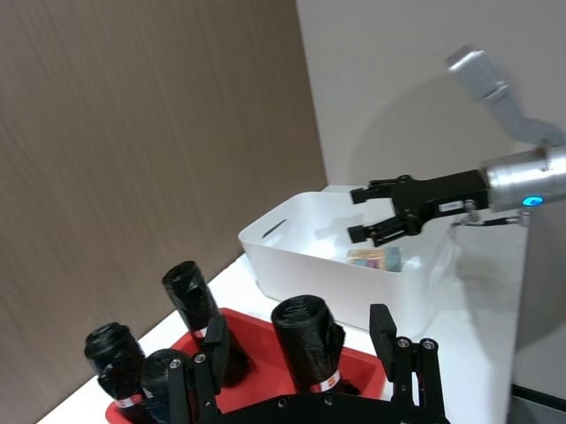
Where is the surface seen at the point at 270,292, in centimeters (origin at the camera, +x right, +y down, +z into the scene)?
(-2.4, 14.0, 57.2)

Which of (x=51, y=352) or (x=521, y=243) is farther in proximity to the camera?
(x=521, y=243)

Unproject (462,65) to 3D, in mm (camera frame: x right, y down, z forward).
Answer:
(150, -120, 291)

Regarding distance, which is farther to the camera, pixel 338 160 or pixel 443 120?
pixel 338 160

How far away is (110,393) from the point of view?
12.07 inches

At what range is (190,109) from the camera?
0.61 meters

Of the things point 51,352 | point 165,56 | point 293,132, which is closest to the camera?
point 51,352

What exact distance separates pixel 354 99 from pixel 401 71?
12.6 cm

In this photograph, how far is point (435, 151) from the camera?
0.79m

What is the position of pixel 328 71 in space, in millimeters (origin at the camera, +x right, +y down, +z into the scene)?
(106, -332, 844)

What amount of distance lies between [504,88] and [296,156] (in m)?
0.60

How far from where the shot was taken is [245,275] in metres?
0.66

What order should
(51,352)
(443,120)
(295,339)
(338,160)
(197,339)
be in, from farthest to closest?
(338,160) → (443,120) → (51,352) → (197,339) → (295,339)

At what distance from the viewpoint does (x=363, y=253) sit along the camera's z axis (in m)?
0.63

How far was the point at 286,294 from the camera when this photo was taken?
0.54 meters

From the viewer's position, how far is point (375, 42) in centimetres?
75.2

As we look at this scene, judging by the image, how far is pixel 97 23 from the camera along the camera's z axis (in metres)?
0.47

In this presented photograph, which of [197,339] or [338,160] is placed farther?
[338,160]

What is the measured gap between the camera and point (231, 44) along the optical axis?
67.1cm

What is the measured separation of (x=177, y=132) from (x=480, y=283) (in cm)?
53.7

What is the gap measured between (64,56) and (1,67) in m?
0.07

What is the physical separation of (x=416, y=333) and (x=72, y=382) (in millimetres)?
472

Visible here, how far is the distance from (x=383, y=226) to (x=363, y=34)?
1.850ft
